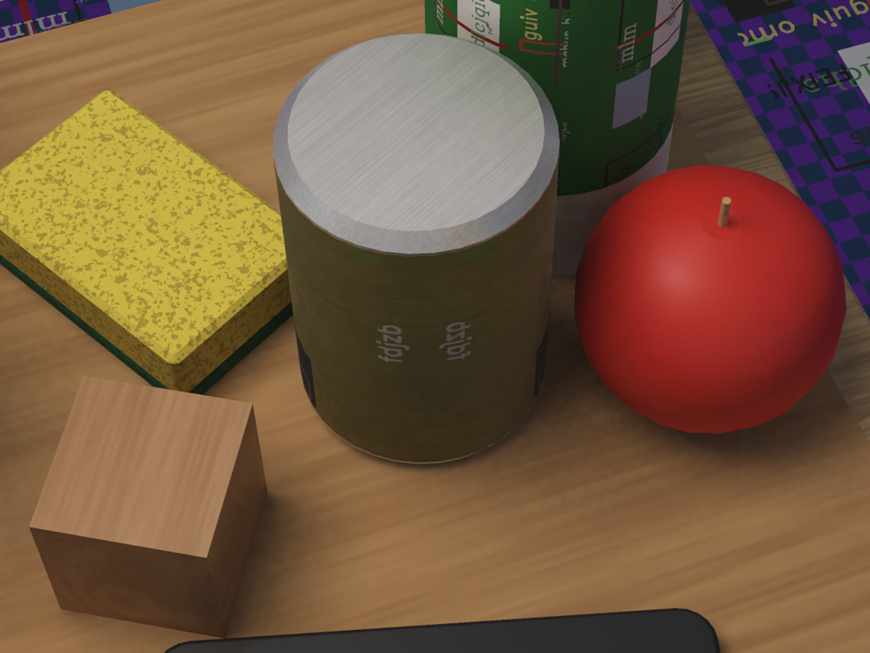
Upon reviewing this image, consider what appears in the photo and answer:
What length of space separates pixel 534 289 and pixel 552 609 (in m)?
0.091

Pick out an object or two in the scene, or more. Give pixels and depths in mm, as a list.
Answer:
- can (419, 242): 477 mm

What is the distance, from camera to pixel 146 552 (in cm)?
50.0

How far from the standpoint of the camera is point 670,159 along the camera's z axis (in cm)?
63.0

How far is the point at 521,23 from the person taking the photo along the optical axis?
0.513 meters

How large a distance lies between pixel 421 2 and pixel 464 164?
0.197 metres

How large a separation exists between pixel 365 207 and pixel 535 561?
0.126 metres

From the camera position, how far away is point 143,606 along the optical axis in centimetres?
52.8

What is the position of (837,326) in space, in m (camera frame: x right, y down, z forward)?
(0.112, 0.000, 0.537)

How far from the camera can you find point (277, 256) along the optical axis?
57.6 centimetres

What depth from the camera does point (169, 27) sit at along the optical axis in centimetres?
66.6

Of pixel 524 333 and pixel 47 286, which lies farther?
pixel 47 286

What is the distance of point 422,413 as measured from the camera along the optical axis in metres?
0.539

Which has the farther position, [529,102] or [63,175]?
[63,175]

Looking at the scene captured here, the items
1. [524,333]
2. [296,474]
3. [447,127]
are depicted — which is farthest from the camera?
[296,474]

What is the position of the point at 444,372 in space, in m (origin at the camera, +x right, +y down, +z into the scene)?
(0.003, 0.012, 0.523)

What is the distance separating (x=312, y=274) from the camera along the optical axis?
0.505m

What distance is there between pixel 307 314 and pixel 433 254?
2.43 inches
